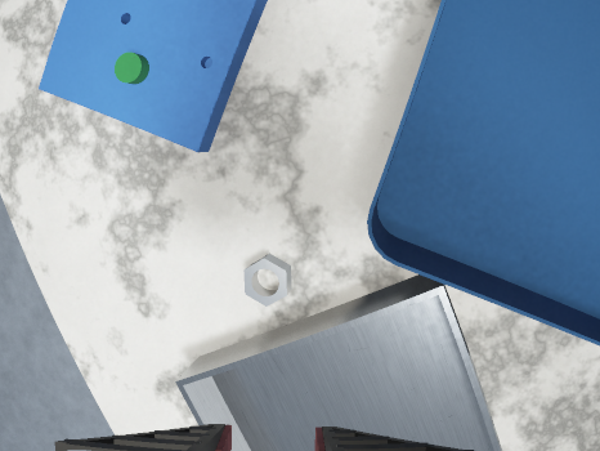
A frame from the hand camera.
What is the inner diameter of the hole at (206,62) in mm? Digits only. 7
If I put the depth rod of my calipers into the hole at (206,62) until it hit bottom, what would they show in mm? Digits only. 7
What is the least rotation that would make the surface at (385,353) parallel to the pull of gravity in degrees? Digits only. 90
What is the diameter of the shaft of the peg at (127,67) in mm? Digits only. 18
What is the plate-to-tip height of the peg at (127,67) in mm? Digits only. 10
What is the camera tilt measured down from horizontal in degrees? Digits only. 76
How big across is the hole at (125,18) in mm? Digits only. 7
